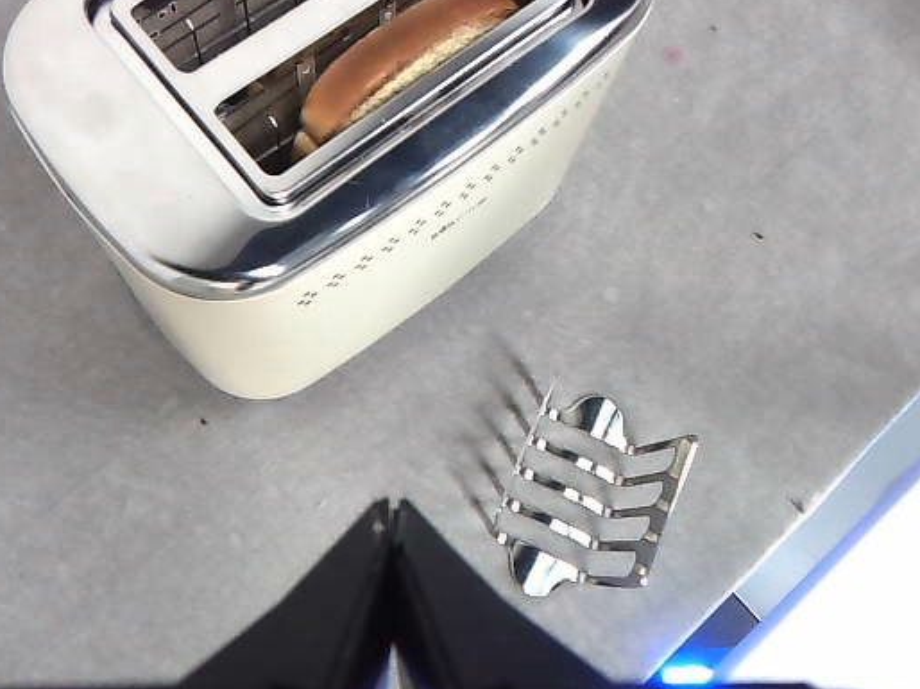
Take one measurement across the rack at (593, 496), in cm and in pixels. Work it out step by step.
Physical size ≈ 11.2 cm
Edge pixels: (541, 596), (624, 416)
Size in pixels = √((624 - 541)² + (596 - 416)²) = 198 px
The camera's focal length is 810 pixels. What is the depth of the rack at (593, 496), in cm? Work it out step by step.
Distance from the camera = focal length · physical size / size in pixels = 810 · 11.2 / 198 = 45.8 cm
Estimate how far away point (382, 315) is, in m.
0.417
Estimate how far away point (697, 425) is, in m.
0.465
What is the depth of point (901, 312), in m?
0.491
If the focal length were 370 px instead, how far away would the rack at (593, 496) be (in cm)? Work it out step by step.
Distance from the camera = focal length · physical size / size in pixels = 370 · 11.2 / 198 = 20.9 cm
